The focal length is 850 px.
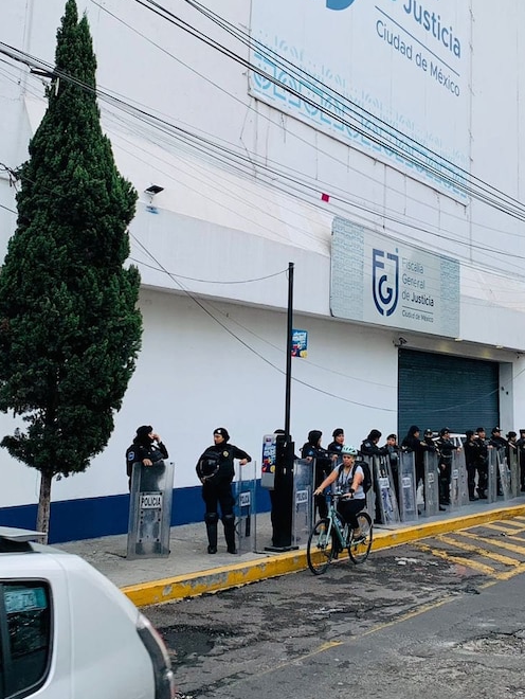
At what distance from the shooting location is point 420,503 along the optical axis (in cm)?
1743

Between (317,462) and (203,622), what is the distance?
15.4 ft

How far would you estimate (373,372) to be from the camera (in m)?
20.5

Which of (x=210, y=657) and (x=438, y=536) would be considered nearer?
(x=210, y=657)

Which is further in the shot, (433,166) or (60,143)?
(433,166)

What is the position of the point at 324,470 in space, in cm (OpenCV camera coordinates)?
(97, 187, 1349)

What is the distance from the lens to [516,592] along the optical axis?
10.1 m

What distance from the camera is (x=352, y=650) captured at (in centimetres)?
769

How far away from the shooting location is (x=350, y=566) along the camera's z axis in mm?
12037

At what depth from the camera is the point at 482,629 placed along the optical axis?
836cm

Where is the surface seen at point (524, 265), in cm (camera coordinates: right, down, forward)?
(900, -288, 2876)

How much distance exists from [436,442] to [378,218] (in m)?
5.73

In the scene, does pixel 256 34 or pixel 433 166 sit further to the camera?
pixel 433 166

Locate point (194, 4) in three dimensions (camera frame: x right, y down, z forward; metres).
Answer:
(-1.24, -6.18, 14.95)

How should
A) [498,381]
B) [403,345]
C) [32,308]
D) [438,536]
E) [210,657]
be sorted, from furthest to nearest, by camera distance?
[498,381] > [403,345] > [438,536] > [32,308] > [210,657]

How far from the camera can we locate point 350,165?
19.6 meters

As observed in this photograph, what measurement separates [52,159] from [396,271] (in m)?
11.7

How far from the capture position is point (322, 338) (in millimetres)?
18589

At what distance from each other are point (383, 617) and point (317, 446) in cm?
532

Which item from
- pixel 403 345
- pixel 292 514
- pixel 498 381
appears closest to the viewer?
pixel 292 514

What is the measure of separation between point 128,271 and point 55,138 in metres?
1.76

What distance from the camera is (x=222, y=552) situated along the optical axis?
39.7 feet

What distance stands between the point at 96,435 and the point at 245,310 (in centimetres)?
673
